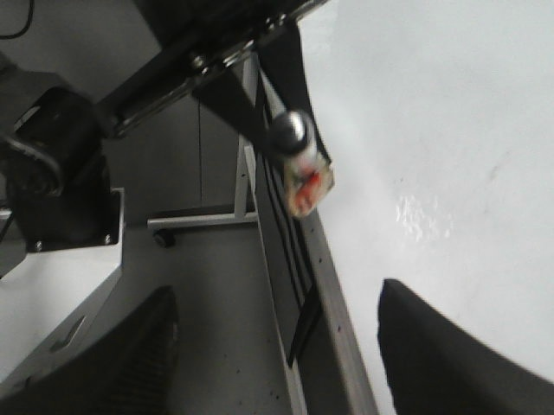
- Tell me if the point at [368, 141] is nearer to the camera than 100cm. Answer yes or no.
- yes
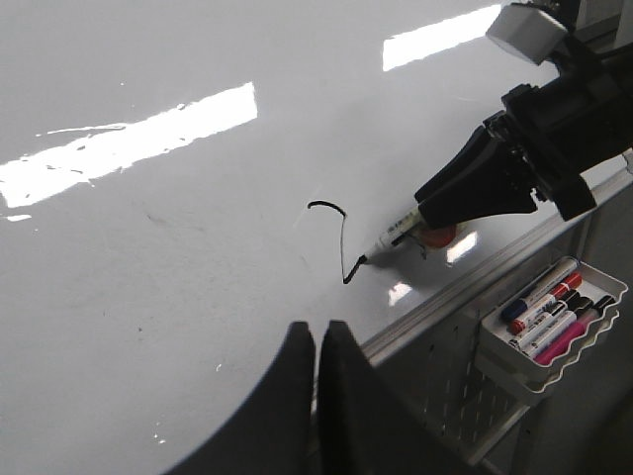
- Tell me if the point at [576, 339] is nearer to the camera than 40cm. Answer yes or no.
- no
